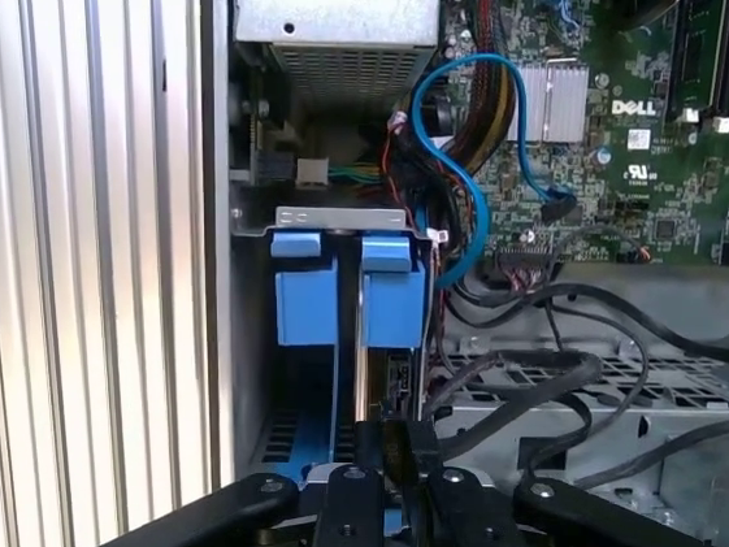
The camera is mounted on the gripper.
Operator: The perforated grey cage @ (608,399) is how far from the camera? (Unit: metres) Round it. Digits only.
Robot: 0.26
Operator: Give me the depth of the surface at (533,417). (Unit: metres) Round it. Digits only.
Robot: 0.25
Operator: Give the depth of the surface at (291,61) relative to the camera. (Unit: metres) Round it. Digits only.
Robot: 0.18
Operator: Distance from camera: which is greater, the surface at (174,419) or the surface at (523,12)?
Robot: surface at (174,419)
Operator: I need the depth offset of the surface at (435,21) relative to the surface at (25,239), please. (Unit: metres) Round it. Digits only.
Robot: -0.17
